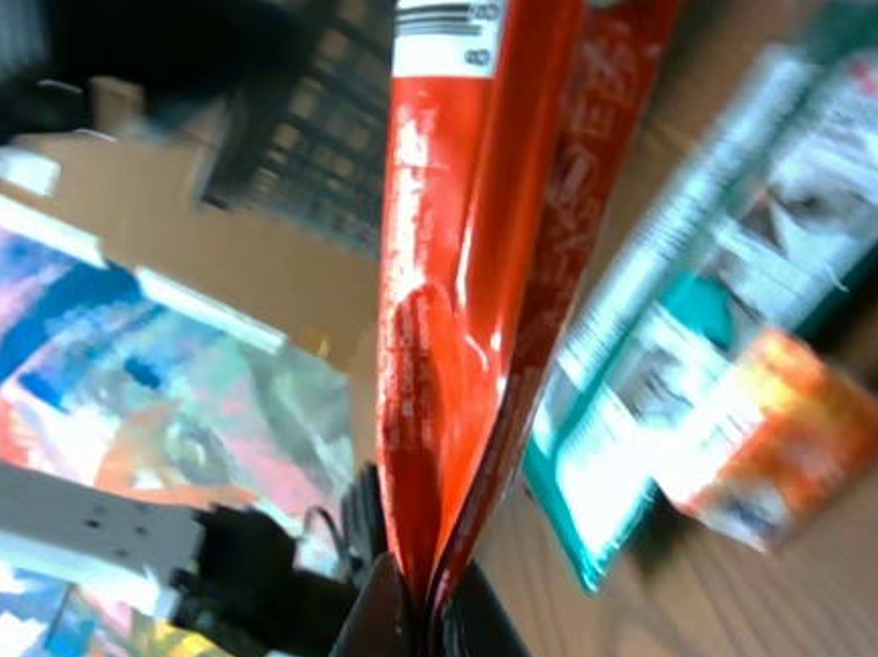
The small orange packet at (789,428) — how wide is it in reality?

Best guess: 7.4cm.

